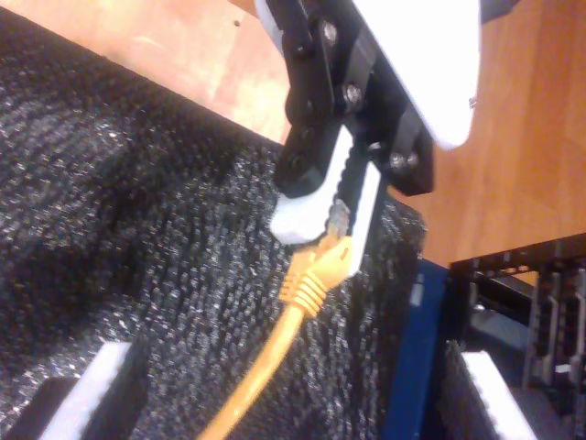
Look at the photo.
Depth of the spot at (517, 350) from the viewer, in centimeters? Return JSON.
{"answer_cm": 66.6}

How far away does the spot at (107, 181) sit from the point where this was shot, in centimeters? Return JSON.
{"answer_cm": 45.0}

Which is the far one, the spot at (269, 285) or the spot at (4, 258)? Return JSON.
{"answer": "spot at (269, 285)"}

Report the depth value at the spot at (443, 257). Measure in centimeters. Return JSON.
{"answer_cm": 161.9}

Assess if the spot at (185, 225) is at a larger distance from the camera than the spot at (513, 219). Return JSON.
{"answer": false}

